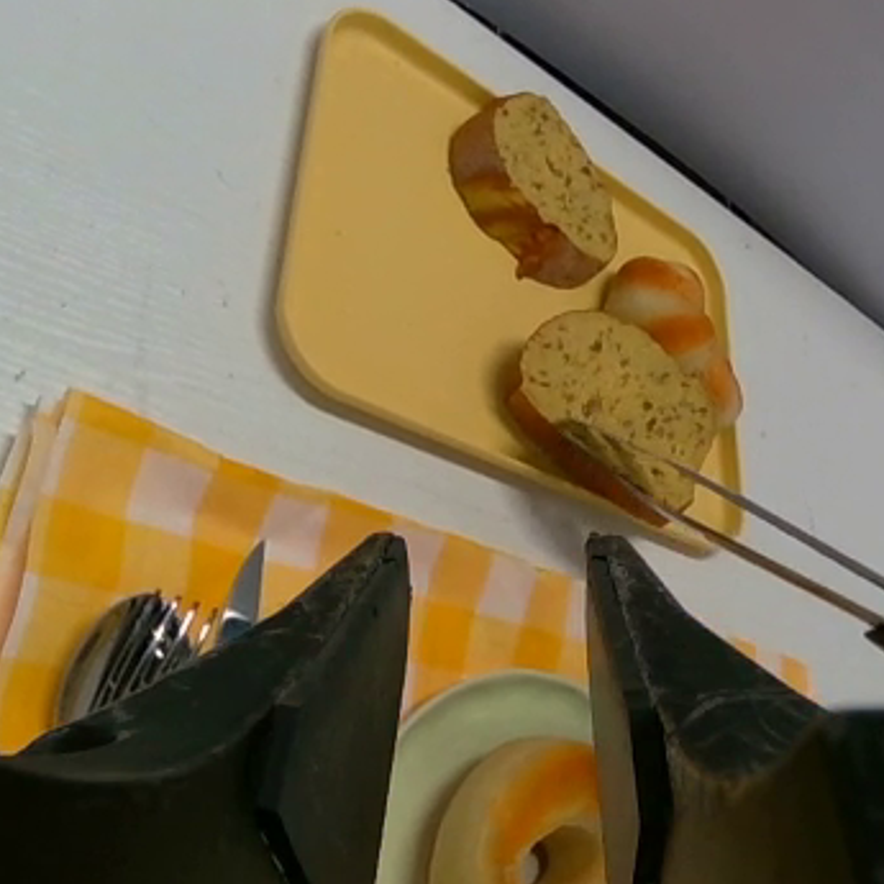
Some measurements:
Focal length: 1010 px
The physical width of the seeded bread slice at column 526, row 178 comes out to 105 mm.
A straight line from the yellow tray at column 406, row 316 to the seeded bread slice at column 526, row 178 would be 113 mm long.
